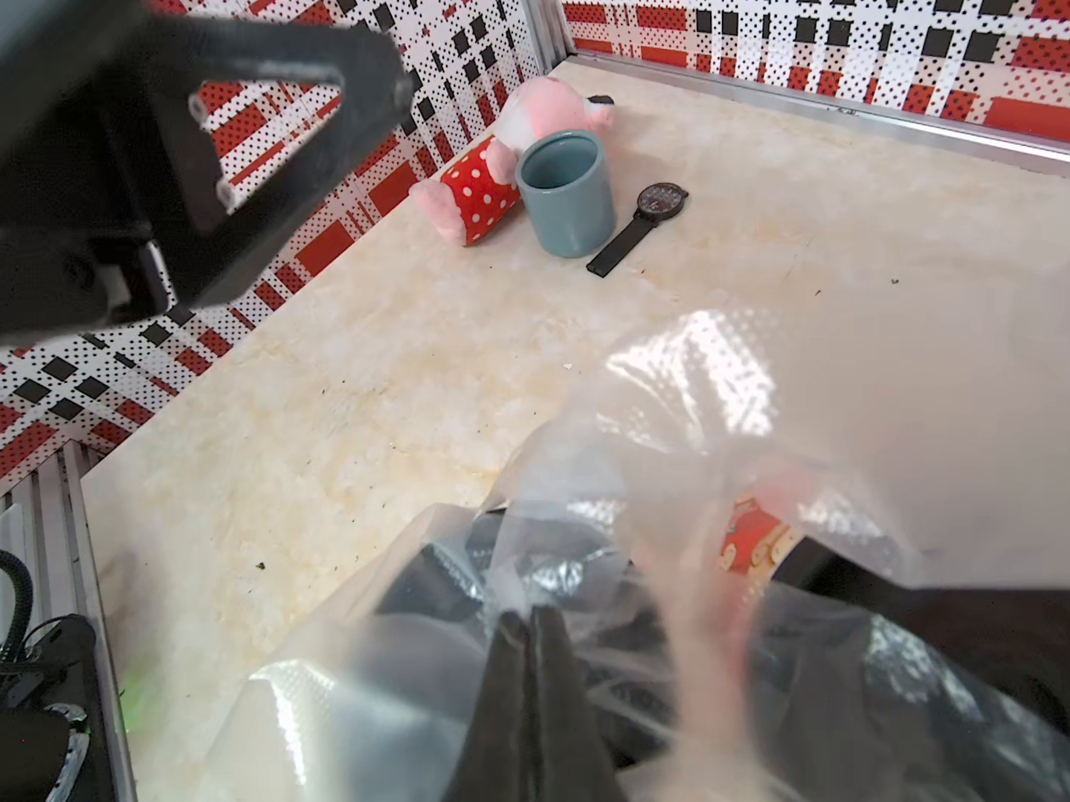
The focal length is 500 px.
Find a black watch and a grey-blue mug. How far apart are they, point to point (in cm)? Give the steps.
Black watch: pixel (638, 227), depth: about 44.8 cm
Grey-blue mug: pixel (566, 193), depth: about 39.7 cm
Gap across the image: about 6.9 cm
Depth gap = 44.8 - 39.7 = 5.1 cm
Total distance = sqrt(gap across the image^2 + depth gap^2) = sqrt(6.9^2 + 5.1^2) = 8.6 cm
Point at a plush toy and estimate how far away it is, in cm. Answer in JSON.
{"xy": [503, 156], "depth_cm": 44.0}
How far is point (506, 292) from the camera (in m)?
0.46
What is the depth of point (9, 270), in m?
0.09
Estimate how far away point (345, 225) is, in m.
0.63
